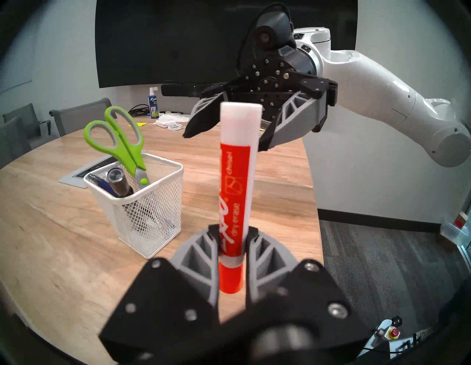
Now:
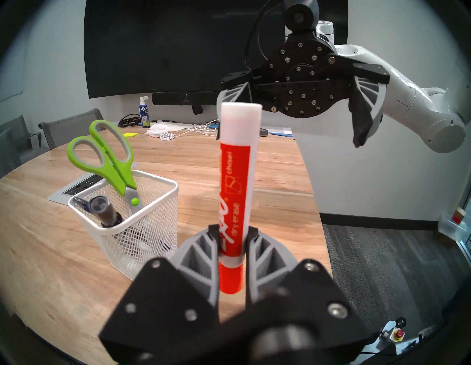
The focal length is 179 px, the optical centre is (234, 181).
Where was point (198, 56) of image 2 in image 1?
[208, 48]
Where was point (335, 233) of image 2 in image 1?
[337, 229]
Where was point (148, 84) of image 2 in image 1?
[157, 75]
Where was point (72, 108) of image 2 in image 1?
[82, 97]
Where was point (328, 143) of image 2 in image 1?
[334, 140]
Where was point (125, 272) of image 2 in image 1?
[132, 245]
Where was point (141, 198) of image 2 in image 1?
[150, 179]
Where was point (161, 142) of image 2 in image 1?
[169, 132]
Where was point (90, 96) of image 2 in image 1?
[100, 86]
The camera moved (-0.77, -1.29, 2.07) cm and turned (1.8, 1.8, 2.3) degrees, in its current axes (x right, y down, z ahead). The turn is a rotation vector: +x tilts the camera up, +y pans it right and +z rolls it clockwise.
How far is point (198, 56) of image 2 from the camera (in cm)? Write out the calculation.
In image 1: (208, 48)
Lens distortion: too large to triangulate
Depth ≈ 91.4 cm
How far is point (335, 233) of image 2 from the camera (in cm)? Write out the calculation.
In image 1: (337, 229)
Lens distortion: too large to triangulate
Depth ≈ 133.3 cm
